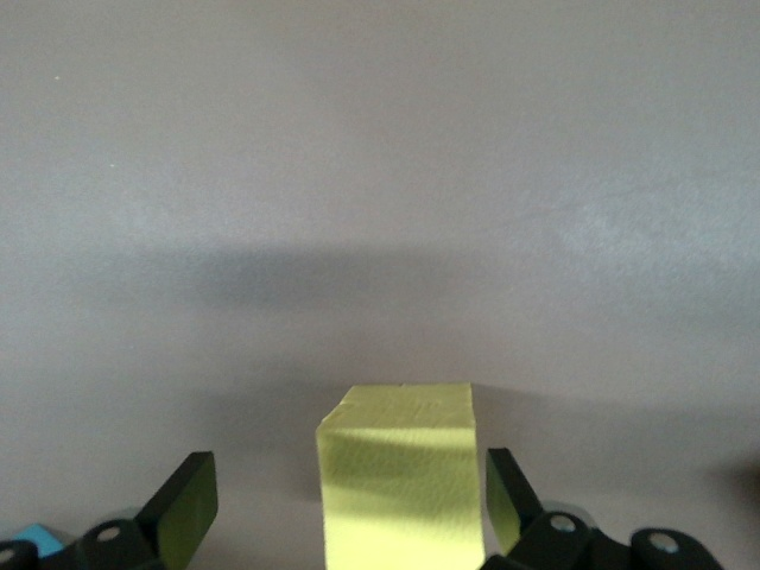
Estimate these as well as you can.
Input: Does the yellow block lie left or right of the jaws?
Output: right
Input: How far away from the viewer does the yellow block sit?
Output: roughly 6.6 inches
